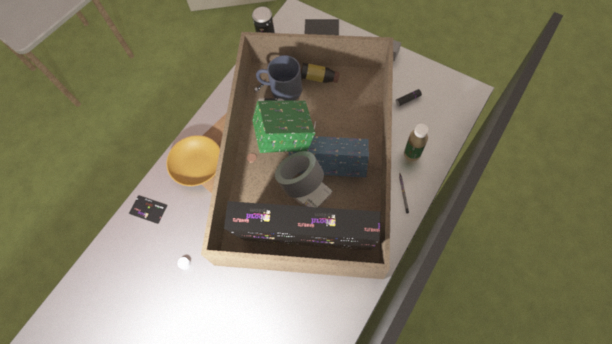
Along the viewing direction, how far away is the battery at pixel <408, 97>? Answer in a sentence.
I'd say 1.193 meters.
Looking at this photo, what's the depth of the bowl at pixel <193, 160>? Tell me briefly.
Depth: 1.167 meters.
Give me the direct distance from the bowl at pixel <193, 160> to the bottle at pixel <416, 142>. Tell me briefly.
Close to 0.570 meters.
Point <379, 197> from the battery at pixel <408, 97>, distance? Answer in a sentence.
It comes to 0.295 meters.
Calculate the distance from point <329, 155> to point <55, 80>. Answer in a sentence.
The distance is about 1.659 meters.
Between the bottle at pixel <416, 142> and point <326, 82>, which is further from where the shot was taken? Tell me briefly.
Point <326, 82>.
Estimate the distance between the camera and point <379, 197>. Answer in a sentence.
That's 1.104 meters.
What's the distance from my viewpoint to point <55, 80>? Answer in a sentence.
Its depth is about 2.095 meters.
